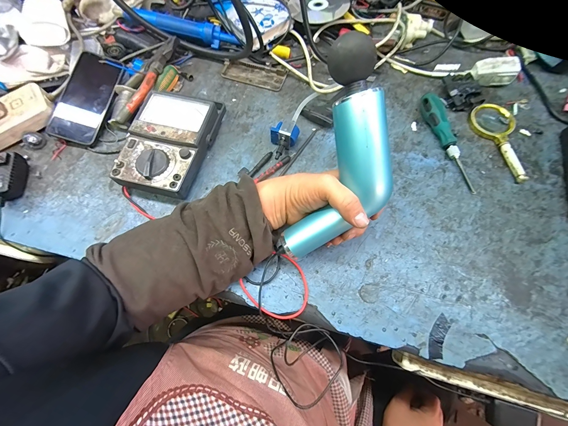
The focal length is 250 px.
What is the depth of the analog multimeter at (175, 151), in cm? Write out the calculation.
Edges: (188, 97), (147, 192)
True size across the view: about 16.6 cm
Size in pixels = sqrt((188 - 147)^2 + (192 - 97)^2) = 103 px
Distance = focal length * true size / size in pixels = 250 * 16.6 / 103 = 40.3 cm
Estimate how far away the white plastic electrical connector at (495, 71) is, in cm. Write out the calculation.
Edges: (469, 72), (521, 68)
True size across the view: about 9.3 cm
Size in pixels = sqrt((521 - 469)^2 + (72 - 68)^2) = 52 px
Distance = focal length * true size / size in pixels = 250 * 9.3 / 52 = 44.7 cm
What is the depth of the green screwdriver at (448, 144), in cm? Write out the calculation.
Edges: (436, 95), (471, 193)
True size across the view: about 16.7 cm
Size in pixels = sqrt((471 - 436)^2 + (193 - 95)^2) = 104 px
Distance = focal length * true size / size in pixels = 250 * 16.7 / 104 = 40.1 cm
